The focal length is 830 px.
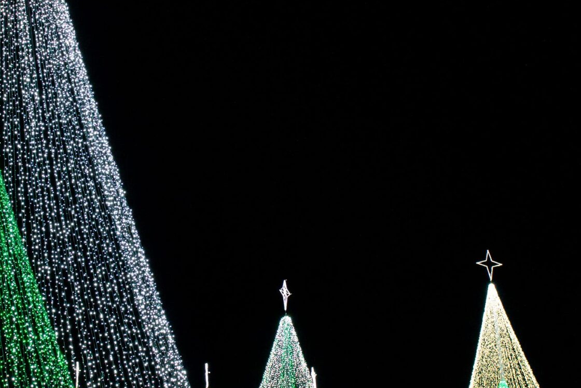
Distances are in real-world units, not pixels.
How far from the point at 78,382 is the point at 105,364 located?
917 centimetres

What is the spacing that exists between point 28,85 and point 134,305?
4.02 m

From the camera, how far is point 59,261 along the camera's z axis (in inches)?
561

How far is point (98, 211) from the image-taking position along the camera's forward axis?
13513mm

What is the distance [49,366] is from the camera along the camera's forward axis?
614 inches

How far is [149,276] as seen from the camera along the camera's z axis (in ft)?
44.3

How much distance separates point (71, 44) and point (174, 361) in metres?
5.39

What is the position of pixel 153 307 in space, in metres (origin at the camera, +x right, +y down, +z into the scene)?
(-2.23, 1.83, 13.38)

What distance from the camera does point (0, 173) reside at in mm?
13909

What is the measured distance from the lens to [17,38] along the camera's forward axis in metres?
13.6

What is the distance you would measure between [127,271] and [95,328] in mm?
1704

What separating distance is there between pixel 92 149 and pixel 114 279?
7.59 ft

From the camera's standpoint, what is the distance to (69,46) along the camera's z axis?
1278 centimetres

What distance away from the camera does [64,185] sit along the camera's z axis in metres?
13.8

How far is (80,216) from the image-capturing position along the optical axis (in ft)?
45.7

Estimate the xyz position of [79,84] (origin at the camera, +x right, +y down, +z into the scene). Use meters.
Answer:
(-3.29, -1.70, 12.67)

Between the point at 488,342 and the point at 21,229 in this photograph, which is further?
the point at 488,342

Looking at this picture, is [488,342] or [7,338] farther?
[488,342]

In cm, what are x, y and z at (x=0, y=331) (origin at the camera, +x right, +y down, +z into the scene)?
(-528, 249, 1479)

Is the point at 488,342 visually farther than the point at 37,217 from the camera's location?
Yes

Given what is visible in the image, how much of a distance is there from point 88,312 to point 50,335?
5.01ft
